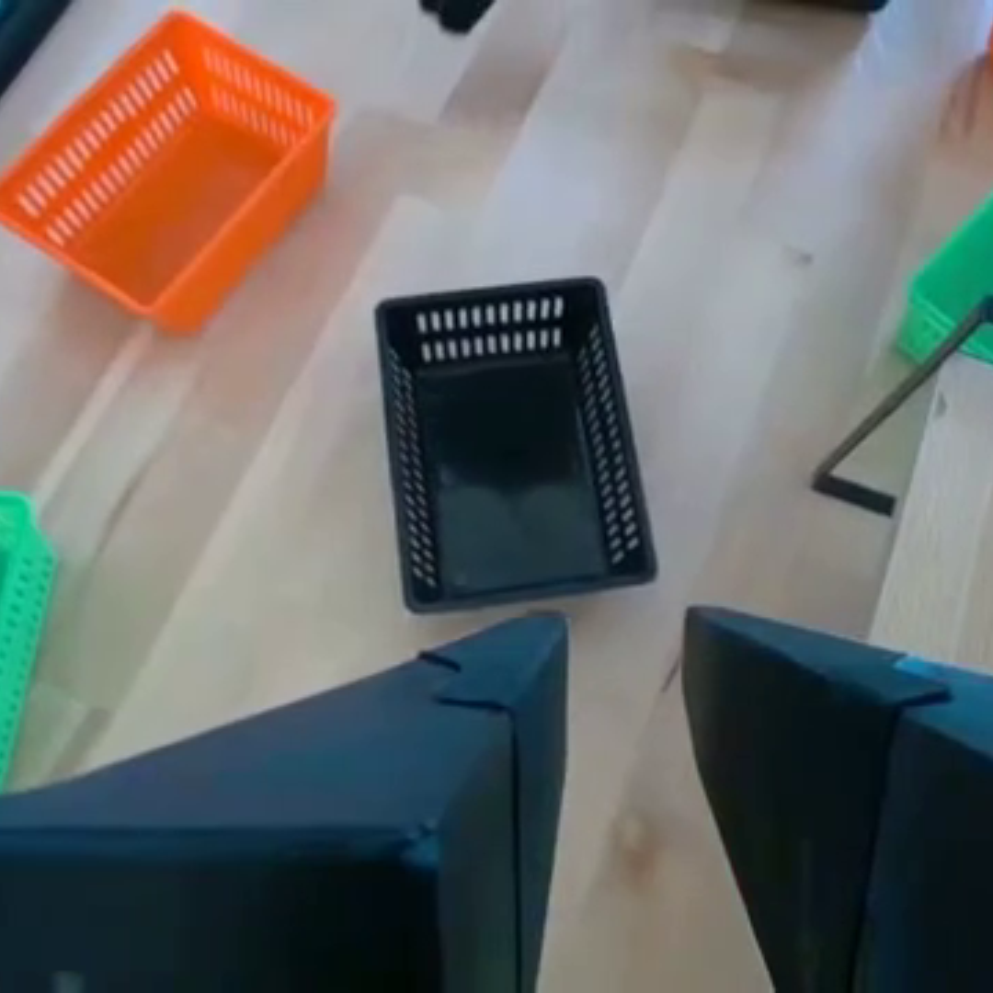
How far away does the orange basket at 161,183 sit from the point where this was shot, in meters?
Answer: 0.514 m.
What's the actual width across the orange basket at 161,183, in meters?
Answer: 0.157 m.
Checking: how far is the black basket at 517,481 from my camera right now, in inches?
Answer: 18.6 in.
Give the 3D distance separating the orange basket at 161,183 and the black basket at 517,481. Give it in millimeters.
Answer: 273 mm.
